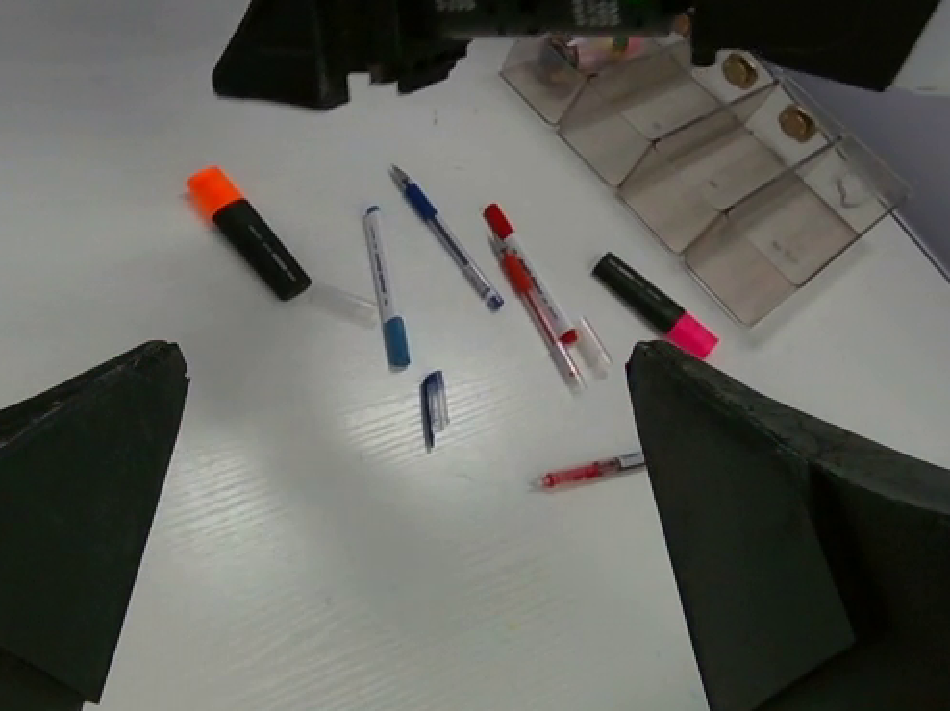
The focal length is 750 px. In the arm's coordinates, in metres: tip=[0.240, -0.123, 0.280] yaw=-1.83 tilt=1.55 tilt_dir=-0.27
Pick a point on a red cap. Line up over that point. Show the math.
Red cap: pixel (499, 223)
Going straight down, the gripper lands at: (247, 641)
Error right in the picture ≈ 0.142 m
Error up in the picture ≈ 0.292 m
Picture right, in the arm's axes = (cos(yaw), sin(yaw)) = (cos(-1.83), sin(-1.83)) = (-0.256, -0.967)
Picture up, in the arm's axes = (-sin(yaw), cos(yaw)) = (0.967, -0.256)
Move = error right × picture right + error up × picture up = 0.142 × (-0.256, -0.967) + 0.292 × (0.967, -0.256) = (0.246, -0.212) m
New position = tip + move = (0.240, -0.123) + (0.246, -0.212) = (0.486, -0.335) m
Length of the move = √(0.246² + (-0.212)²) = 0.325 m
Lined up before moving (within 0.02 m)? 0.325 ≥ 0.02, so no
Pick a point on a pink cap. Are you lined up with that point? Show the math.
Pink cap: pixel (687, 327)
Going straight down, the gripper lands at: (247, 641)
Error right in the picture ≈ 0.285 m
Error up in the picture ≈ 0.227 m
Picture right, in the arm's axes = (cos(yaw), sin(yaw)) = (cos(-1.83), sin(-1.83)) = (-0.256, -0.967)
Picture up, in the arm's axes = (-sin(yaw), cos(yaw)) = (0.967, -0.256)
Move = error right × picture right + error up × picture up = 0.285 × (-0.256, -0.967) + 0.227 × (0.967, -0.256) = (0.147, -0.334) m
New position = tip + move = (0.240, -0.123) + (0.147, -0.334) = (0.387, -0.457) m
Length of the move = √(0.147² + (-0.334)²) = 0.365 m
Lined up (within 0.02 m)? 0.365 ≥ 0.02, so no
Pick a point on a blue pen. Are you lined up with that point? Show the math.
Blue pen: pixel (422, 204)
Going straight down, the gripper lands at: (247, 641)
Error right in the picture ≈ 0.082 m
Error up in the picture ≈ 0.294 m
Picture right, in the arm's axes = (cos(yaw), sin(yaw)) = (cos(-1.83), sin(-1.83)) = (-0.256, -0.967)
Picture up, in the arm's axes = (-sin(yaw), cos(yaw)) = (0.967, -0.256)
Move = error right × picture right + error up × picture up = 0.082 × (-0.256, -0.967) + 0.294 × (0.967, -0.256) = (0.263, -0.155) m
New position = tip + move = (0.240, -0.123) + (0.263, -0.155) = (0.503, -0.278) m
Length of the move = √(0.263² + (-0.155)²) = 0.305 m
Lined up (within 0.02 m)? 0.305 ≥ 0.02, so no
